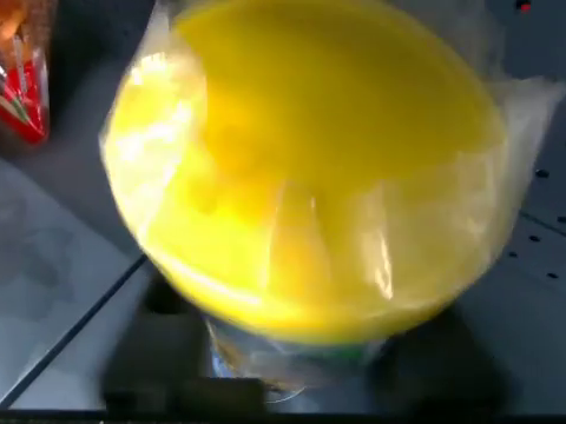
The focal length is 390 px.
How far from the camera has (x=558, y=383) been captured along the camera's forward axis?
9.46 inches

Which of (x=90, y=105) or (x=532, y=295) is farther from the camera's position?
(x=90, y=105)

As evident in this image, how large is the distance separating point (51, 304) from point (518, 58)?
0.299 meters

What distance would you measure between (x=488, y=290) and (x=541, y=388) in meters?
0.059

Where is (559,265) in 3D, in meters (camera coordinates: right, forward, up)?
(0.166, 0.252, -0.033)

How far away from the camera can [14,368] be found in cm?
23.1

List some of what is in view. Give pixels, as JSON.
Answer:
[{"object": "back can", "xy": [318, 165]}]

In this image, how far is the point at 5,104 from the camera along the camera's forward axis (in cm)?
31.0

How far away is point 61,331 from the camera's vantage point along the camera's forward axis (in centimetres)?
24.4

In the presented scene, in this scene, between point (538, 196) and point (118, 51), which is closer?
point (538, 196)

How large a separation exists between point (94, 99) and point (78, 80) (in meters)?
0.033

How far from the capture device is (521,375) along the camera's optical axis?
241 millimetres

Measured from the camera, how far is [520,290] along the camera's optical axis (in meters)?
0.268

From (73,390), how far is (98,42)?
0.330 m

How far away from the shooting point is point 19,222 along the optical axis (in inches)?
11.20

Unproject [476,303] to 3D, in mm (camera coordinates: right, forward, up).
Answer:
(123, 262, -59)

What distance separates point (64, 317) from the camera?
0.817 feet

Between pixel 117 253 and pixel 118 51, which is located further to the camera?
pixel 118 51
